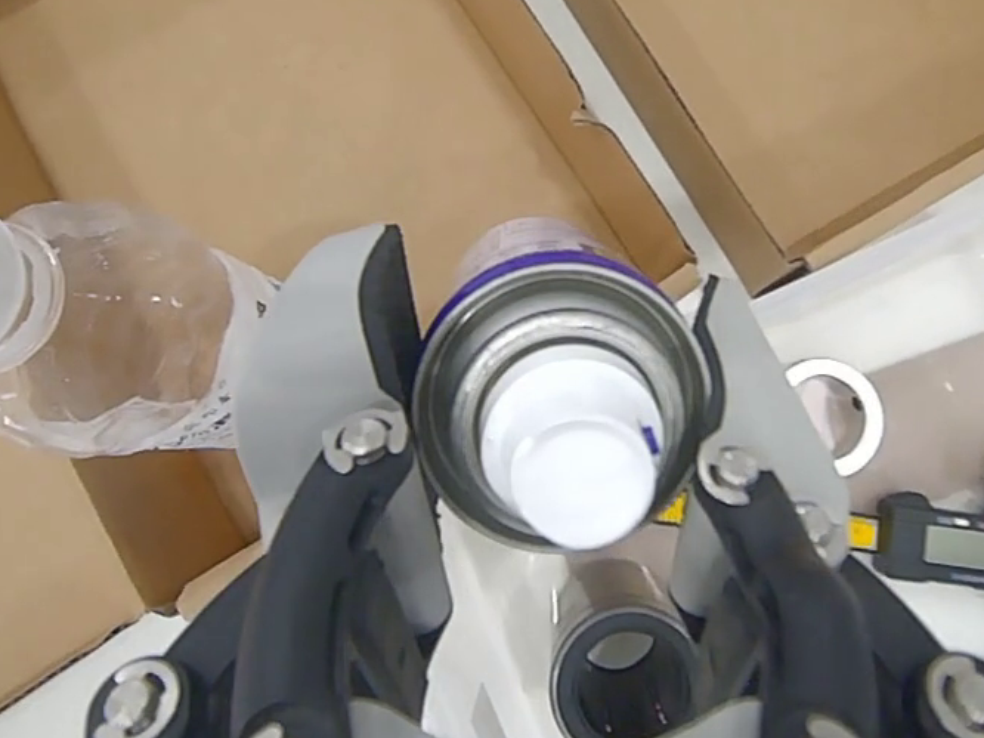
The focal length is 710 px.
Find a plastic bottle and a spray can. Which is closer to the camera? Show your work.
Plastic bottle: at (87, 329), depth ≈ 15.3 cm
Spray can: at (560, 394), depth ≈ 9.5 cm
Comparison: 9.5 < 15.3
Closer to the camera: spray can
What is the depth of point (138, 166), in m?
0.307
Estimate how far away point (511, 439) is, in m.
0.094
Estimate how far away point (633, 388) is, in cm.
9.9
